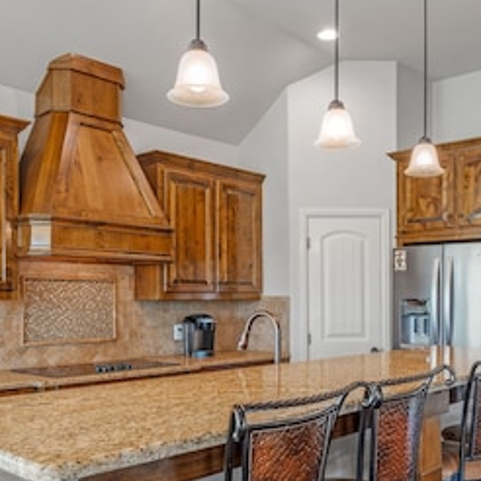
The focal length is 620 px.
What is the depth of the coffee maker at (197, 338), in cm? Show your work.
Opposite edges: (199, 313), (199, 358)
Actual span ~ 35.0 cm
Apparent span = 358 - 313 = 45 px
Depth = focal length * actual span / apparent span = 620 * 35.0 / 45 = 482.2 cm
